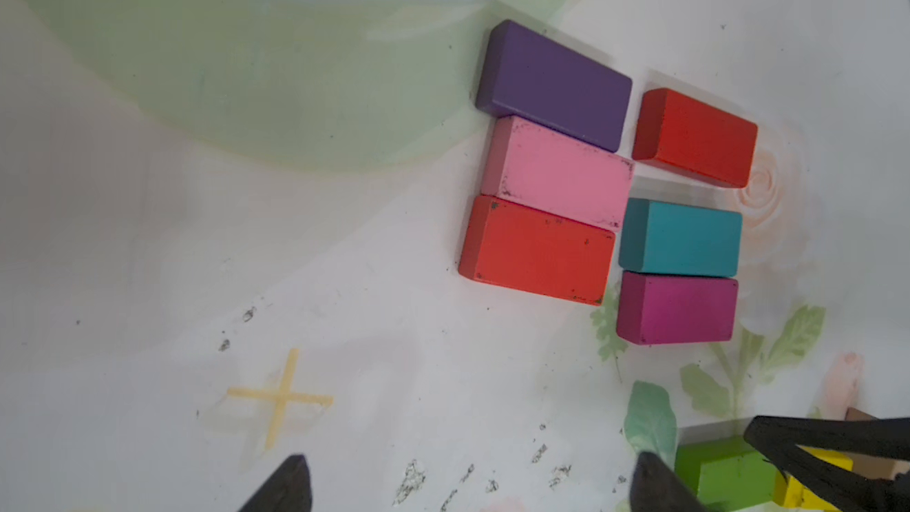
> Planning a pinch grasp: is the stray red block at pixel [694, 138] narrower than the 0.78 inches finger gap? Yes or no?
No
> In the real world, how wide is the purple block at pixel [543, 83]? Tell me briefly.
roughly 1.2 inches
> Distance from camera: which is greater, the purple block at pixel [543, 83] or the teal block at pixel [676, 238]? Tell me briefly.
The teal block is further.
